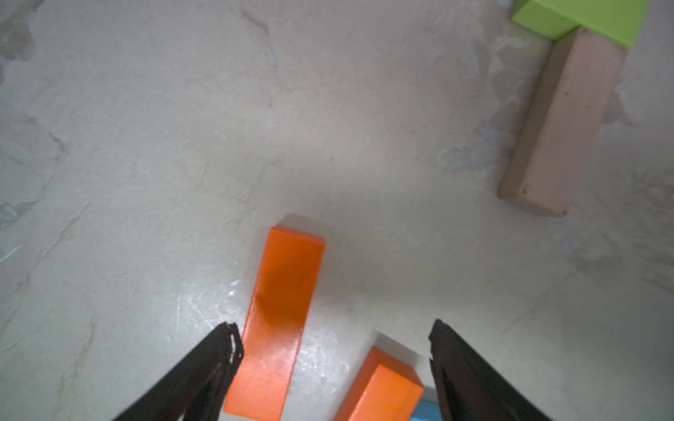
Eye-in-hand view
**Question:** To get the orange block located at (293, 250) straight ahead of the gripper, up or down in its camera view?
**Answer:** Direction: up.

**Question:** how do i move the hand so it points straight at the short lime green block located at (562, 18), left/right and up/down
**Answer:** Move the gripper 4.7 inches to the right and 4.6 inches up.

**Question:** How far would my fingertips travel in a straight line to get to the pale tan wooden block located at (541, 181)?
**Answer:** It's 5.0 inches.

